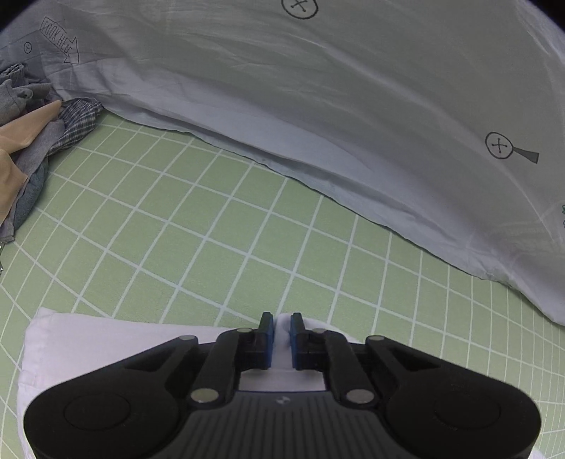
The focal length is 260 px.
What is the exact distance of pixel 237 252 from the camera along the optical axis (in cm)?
21.5

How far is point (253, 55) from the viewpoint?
187mm

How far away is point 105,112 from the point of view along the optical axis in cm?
26.9

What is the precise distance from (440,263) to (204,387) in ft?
0.919

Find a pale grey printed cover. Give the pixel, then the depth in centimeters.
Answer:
[318, 106], 21.4 centimeters

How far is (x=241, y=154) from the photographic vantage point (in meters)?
0.266

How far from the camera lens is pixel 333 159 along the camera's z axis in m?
0.254

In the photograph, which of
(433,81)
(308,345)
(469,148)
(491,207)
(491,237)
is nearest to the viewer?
(308,345)

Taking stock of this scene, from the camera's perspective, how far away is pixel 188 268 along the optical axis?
7.88 inches

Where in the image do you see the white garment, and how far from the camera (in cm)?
(106, 338), 15.8 cm

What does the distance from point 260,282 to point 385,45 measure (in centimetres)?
21.2

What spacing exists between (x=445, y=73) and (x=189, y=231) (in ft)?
0.803

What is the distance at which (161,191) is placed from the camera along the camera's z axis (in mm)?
228

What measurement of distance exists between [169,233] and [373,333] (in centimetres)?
19.2

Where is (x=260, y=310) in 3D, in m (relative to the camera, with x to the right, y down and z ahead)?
(-0.017, 0.040, 0.197)

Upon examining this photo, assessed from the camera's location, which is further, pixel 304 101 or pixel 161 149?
pixel 161 149

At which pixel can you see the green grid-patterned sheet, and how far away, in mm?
(212, 229), 221 mm

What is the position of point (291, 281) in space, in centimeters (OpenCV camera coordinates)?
(0.8, 1.9, 21.3)

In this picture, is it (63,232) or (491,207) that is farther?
(491,207)

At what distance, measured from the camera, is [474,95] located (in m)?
0.132
